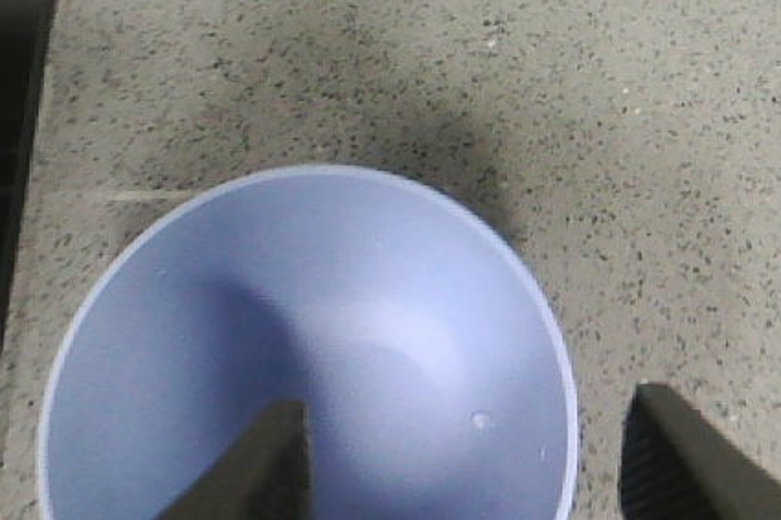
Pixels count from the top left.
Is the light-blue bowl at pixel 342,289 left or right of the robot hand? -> Easy: left.
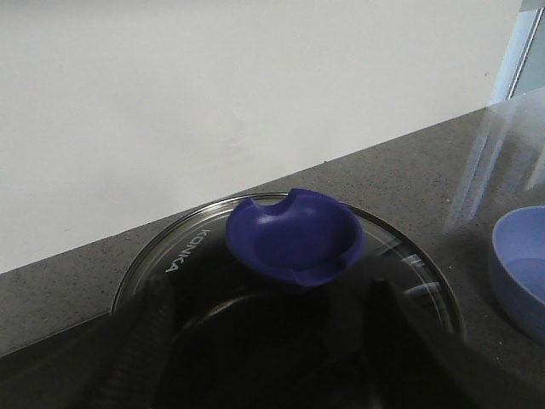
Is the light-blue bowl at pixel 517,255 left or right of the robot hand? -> Easy: right.
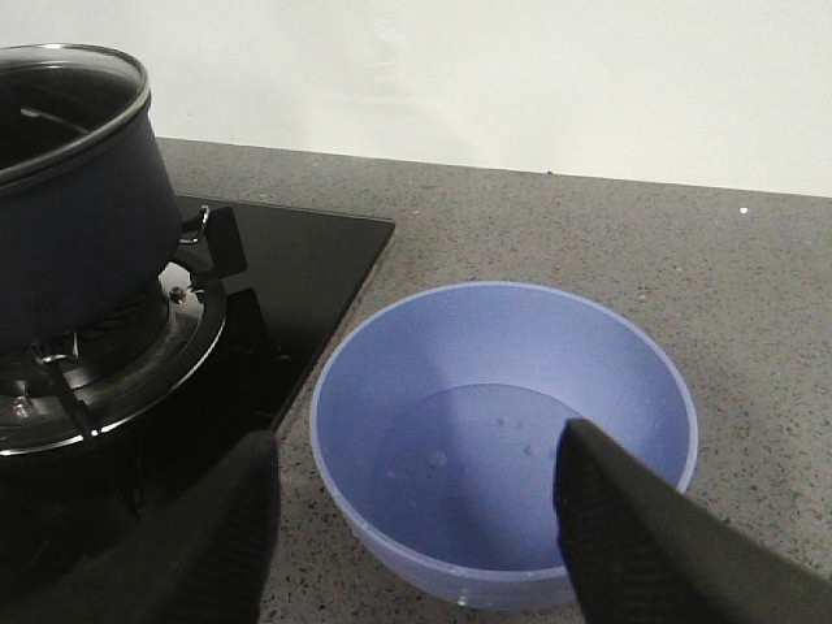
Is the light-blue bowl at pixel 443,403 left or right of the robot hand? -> Easy: right.
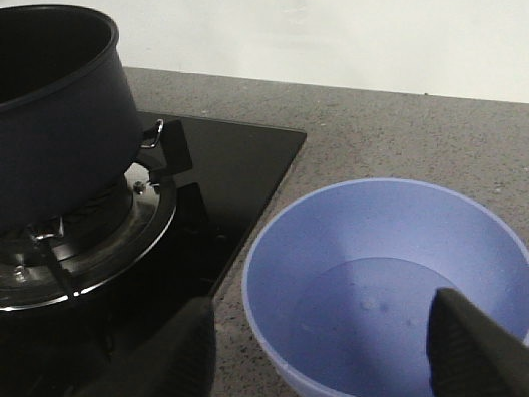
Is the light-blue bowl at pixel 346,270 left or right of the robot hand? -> Easy: right.
